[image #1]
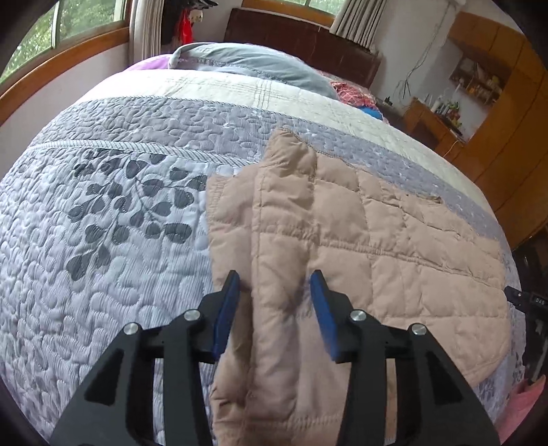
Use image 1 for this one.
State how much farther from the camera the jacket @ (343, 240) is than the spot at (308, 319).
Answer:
about 31 mm
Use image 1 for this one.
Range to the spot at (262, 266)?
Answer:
about 127 mm
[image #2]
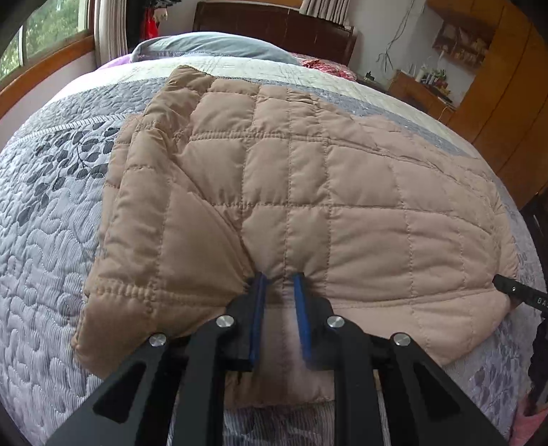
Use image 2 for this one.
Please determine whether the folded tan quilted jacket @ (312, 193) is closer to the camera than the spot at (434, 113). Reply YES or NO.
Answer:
YES
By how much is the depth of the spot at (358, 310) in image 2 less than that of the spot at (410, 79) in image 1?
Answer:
1737 mm
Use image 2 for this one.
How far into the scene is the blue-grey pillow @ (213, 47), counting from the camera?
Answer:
about 594 mm
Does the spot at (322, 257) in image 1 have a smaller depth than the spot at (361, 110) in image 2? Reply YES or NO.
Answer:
YES
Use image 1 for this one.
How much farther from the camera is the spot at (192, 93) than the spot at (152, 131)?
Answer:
about 85 mm
